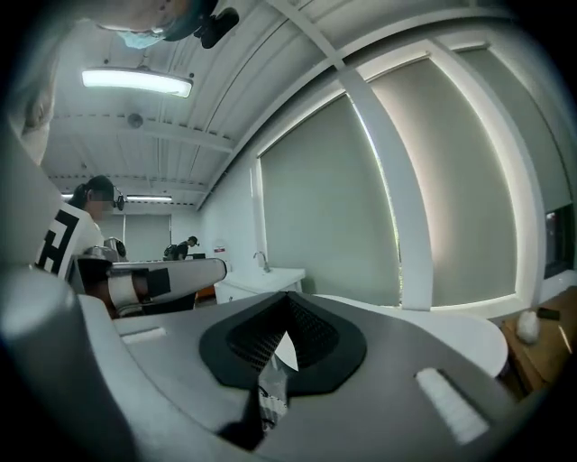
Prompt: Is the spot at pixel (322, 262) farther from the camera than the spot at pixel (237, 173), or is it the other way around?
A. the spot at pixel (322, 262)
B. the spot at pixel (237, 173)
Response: B.

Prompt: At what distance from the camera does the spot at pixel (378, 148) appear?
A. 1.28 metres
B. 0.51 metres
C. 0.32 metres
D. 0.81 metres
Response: D.

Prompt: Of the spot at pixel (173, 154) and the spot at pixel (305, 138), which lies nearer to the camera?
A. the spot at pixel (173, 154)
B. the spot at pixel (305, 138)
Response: B.

